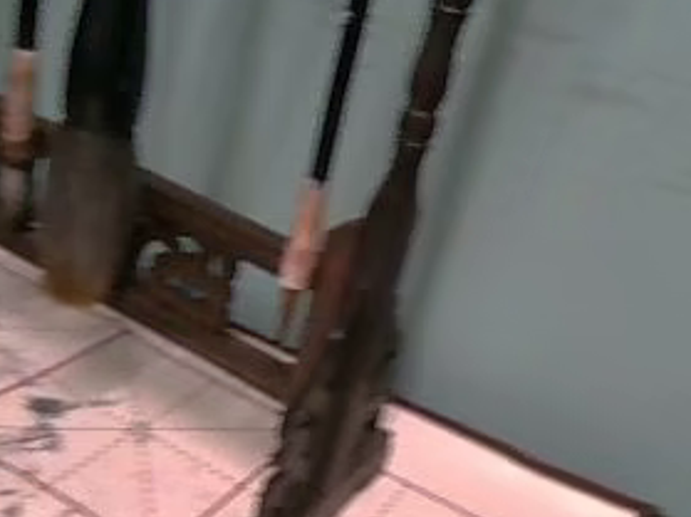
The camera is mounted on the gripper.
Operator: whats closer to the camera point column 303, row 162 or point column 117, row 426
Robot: point column 117, row 426
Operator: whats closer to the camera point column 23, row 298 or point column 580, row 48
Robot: point column 580, row 48
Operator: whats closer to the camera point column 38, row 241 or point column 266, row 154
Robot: point column 38, row 241
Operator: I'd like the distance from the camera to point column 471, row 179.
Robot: 413 mm
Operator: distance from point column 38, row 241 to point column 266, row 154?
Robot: 116 mm
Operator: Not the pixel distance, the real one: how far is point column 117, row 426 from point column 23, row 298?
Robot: 99 mm
